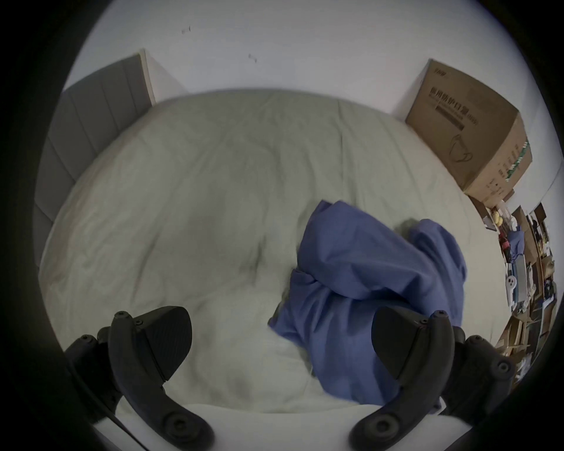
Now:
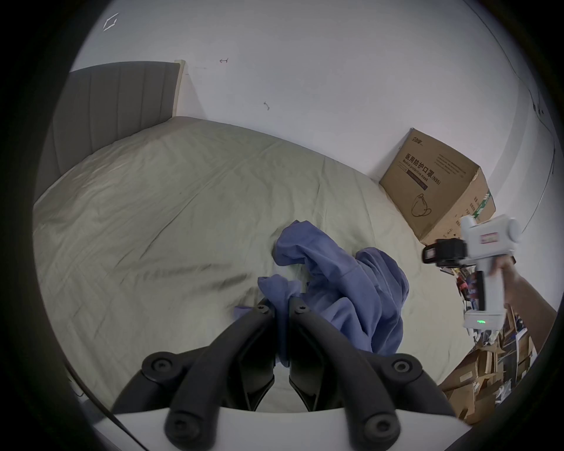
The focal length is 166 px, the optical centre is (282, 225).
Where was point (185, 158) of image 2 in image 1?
[164, 148]
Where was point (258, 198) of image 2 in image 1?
[262, 173]
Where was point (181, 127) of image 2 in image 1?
[161, 112]
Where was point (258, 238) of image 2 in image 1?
[269, 240]
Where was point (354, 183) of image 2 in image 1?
[381, 126]
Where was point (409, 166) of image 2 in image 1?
[438, 102]
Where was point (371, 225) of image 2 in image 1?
[414, 180]
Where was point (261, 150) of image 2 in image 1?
[258, 107]
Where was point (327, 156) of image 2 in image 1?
[341, 97]
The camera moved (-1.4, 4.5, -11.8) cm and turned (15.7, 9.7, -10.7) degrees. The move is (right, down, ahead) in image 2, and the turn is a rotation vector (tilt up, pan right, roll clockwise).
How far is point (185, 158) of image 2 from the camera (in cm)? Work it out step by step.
Match in image 1: (164, 148)
Lens distortion: too large to triangulate
Depth ≈ 43.3 cm
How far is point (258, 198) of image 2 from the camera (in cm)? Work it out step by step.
Match in image 1: (262, 173)
Lens distortion: small
Without the rotation = (262, 173) rotated by (-15.7, -9.7, 10.7) degrees = (240, 214)
Parallax in x = 240 - 258 = -18 px
Pixels from centre = 240 - 282 = -42 px
Depth = (focal length * move right - pixels from centre * move ahead) / parallax = (166 * (-1.4) - (-42) * (-11.8)) / (-18) = (-232.4 - 495.6) / (-18) = -728 / (-18) = 40.4 cm
